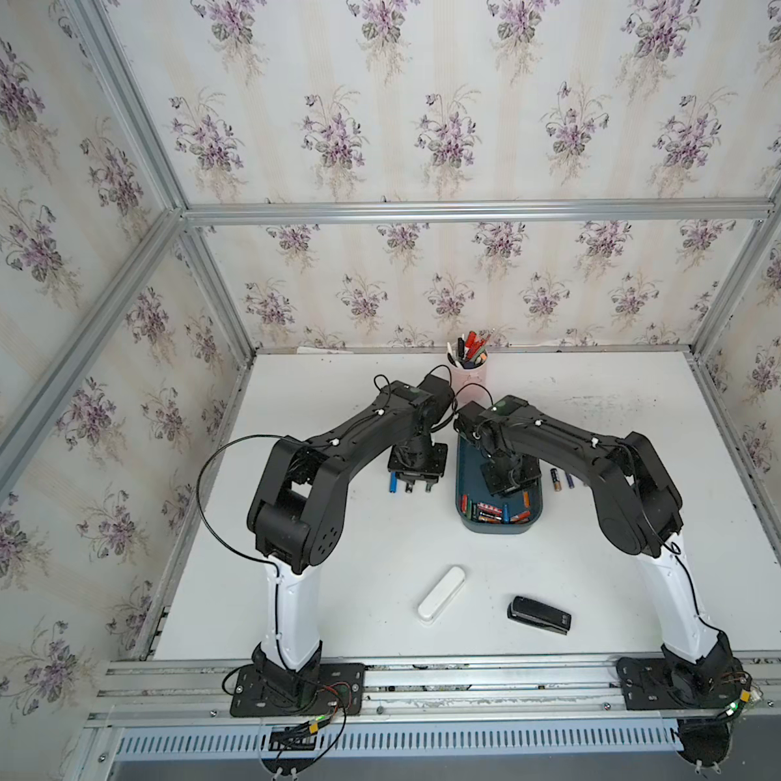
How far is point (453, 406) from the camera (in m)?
0.835
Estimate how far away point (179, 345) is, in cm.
98.4
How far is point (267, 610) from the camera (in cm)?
59.9
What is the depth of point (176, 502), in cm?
97.0
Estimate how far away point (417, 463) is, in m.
0.821
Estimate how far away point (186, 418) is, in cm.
101.3
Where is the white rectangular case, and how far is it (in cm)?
(431, 606), 79.6 cm
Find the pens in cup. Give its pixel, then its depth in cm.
(470, 353), 109.1 cm
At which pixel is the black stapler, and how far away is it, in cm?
(521, 608), 79.1 cm
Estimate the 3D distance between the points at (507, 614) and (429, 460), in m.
0.297
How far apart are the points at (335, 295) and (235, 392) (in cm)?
36.0
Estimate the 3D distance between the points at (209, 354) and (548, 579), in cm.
89.0
